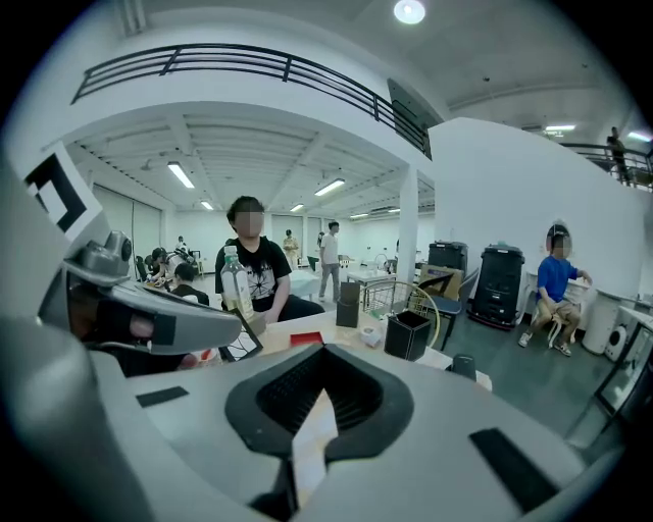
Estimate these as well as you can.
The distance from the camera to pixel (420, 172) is 240 centimeters.
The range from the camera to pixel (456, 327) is 172 centimeters.
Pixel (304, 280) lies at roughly 216 centimeters from the camera.
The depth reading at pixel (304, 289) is 217 centimeters.
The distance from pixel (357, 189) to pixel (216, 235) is 446 centimeters.
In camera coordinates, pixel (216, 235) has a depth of 424 centimeters.
